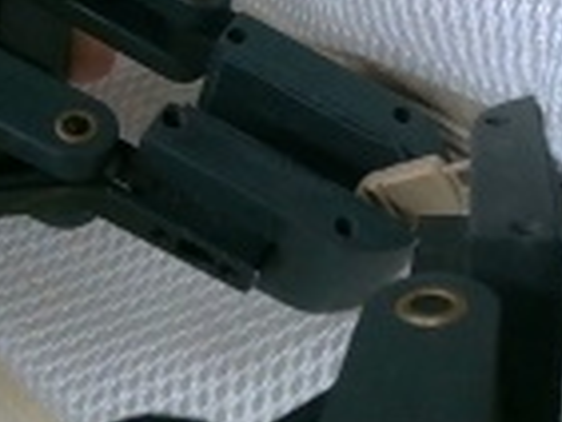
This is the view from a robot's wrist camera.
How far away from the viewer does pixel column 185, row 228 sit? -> 12.9 centimetres
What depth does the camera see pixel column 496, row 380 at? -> 6.2 centimetres
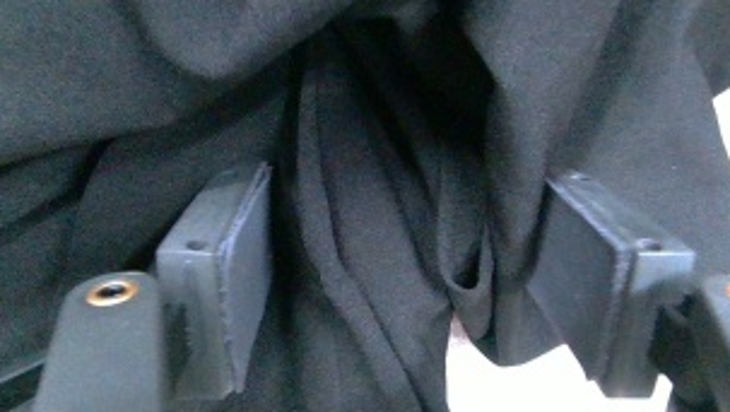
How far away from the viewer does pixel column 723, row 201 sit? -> 12.6 centimetres
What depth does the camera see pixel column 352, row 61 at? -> 11.3 centimetres
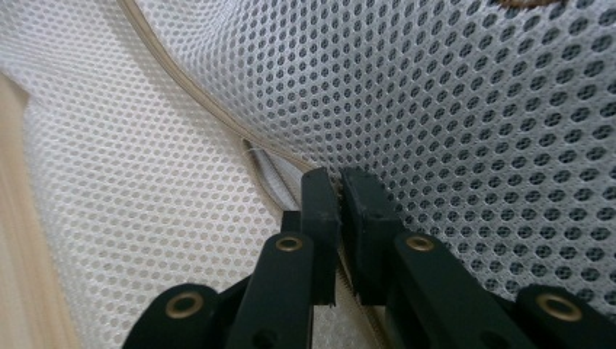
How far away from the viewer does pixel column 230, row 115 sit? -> 11.8 centimetres
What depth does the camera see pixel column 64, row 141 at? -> 12.2 centimetres
